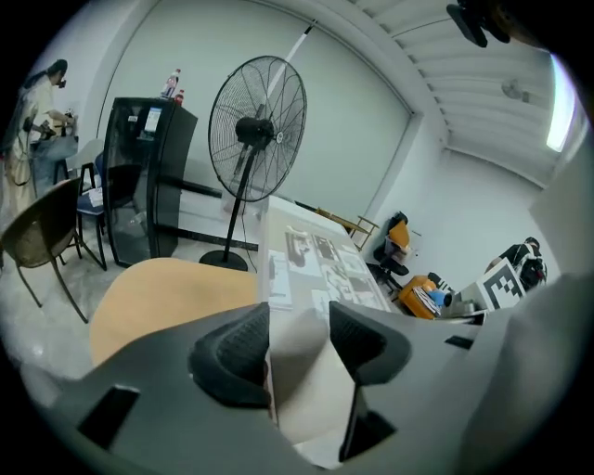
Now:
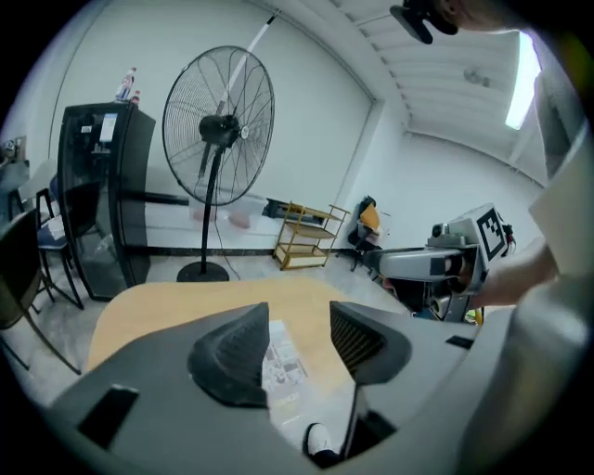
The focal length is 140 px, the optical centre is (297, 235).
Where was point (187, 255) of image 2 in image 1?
[213, 243]
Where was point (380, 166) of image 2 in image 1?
[415, 182]
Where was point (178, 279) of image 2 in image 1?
[200, 261]
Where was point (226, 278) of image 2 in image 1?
[245, 269]
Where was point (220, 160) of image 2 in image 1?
[253, 160]
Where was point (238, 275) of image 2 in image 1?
[257, 269]
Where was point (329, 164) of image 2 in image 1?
[363, 175]
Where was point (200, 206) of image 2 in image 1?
[231, 200]
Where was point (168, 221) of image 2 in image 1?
[201, 209]
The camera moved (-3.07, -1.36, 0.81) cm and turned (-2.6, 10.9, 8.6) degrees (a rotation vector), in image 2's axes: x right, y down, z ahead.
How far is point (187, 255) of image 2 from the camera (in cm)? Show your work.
Match in image 1: (213, 243)
Lens distortion: too large to triangulate
Depth ≈ 106.4 cm
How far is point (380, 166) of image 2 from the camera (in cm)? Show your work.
Match in image 1: (415, 182)
Lens distortion: too large to triangulate
Depth ≈ 190.8 cm
